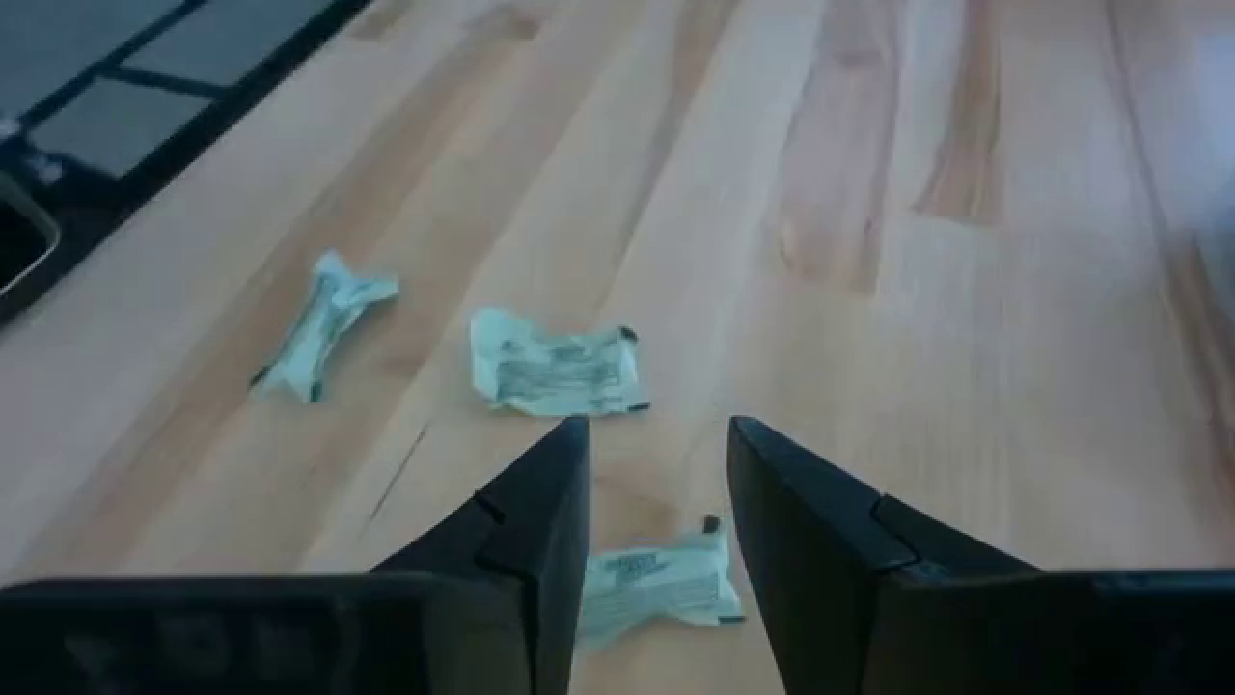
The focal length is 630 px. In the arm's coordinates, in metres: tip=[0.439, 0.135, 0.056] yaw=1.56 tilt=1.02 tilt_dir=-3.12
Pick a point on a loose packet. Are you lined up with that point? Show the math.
Loose packet: at (657, 582)
Where the gripper would land if lowered straight down: (667, 556)
Gap right in the image ~ -0.002 m
Gap up in the image ~ -0.006 m
Image right, in the arm's axes = (cos(yaw), sin(yaw)) = (cos(1.56), sin(1.56)) = (0.011, 1.000)
Image up, in the arm's axes = (-sin(yaw), cos(yaw)) = (-1.000, 0.011)
Move = gap right * image right + gap up * image up = -0.002 * (0.011, 1.000) + (-0.006) * (-1.000, 0.011) = (0.006, -0.002) m
Target = tip + move = (0.439, 0.135) + (0.006, -0.002) = (0.445, 0.133) m
Distance to move = sqrt(0.006**2 + (-0.002)**2) = 0.006 m
Lined up (within 0.02 m)? 0.006 < 0.02, so yes
